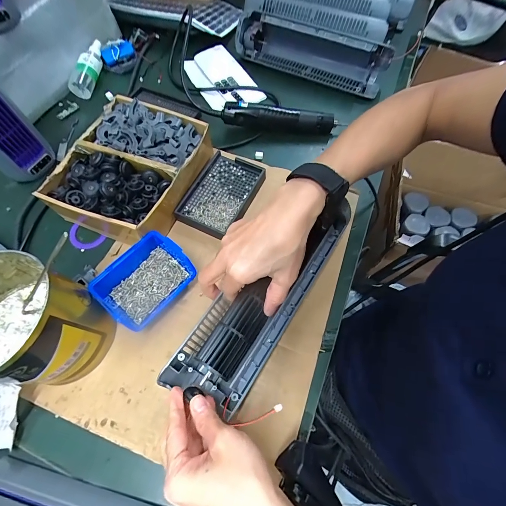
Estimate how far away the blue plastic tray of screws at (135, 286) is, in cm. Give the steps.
Endpoints: (108, 312), (181, 247)
Physical span ≈ 12.9 cm
Span in pixels = √((181 - 108)² + (312 - 247)²) = 98 px
Focal length ≈ 280 px
Depth = focal length · physical span / span in pixels = 280 · 12.9 / 98 = 36.9 cm
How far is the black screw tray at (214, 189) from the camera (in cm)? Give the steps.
Endpoints: (243, 160), (199, 230)
Physical span ≈ 13.3 cm
Span in pixels = √((243 - 199)² + (230 - 160)²) = 83 px
Depth = focal length · physical span / span in pixels = 280 · 13.3 / 83 = 44.9 cm
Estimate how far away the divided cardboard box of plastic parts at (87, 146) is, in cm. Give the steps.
Endpoints: (164, 107), (93, 231)
Physical span ≈ 21.8 cm
Span in pixels = √((164 - 93)² + (231 - 107)²) = 143 px
Depth = focal length · physical span / span in pixels = 280 · 21.8 / 143 = 42.7 cm
